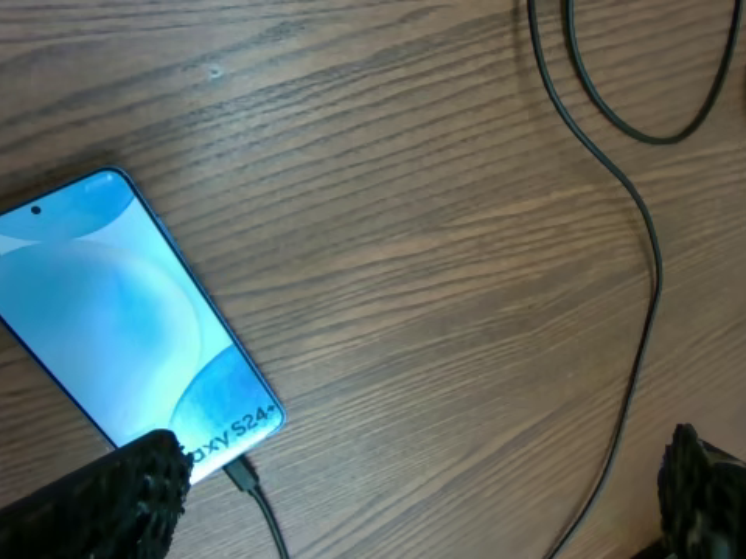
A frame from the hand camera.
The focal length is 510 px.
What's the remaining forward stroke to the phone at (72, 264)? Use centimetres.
12.9 centimetres
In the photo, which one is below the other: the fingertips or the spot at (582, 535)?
The spot at (582, 535)
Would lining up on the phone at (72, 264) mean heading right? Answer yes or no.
No
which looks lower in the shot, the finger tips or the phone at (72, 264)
The finger tips
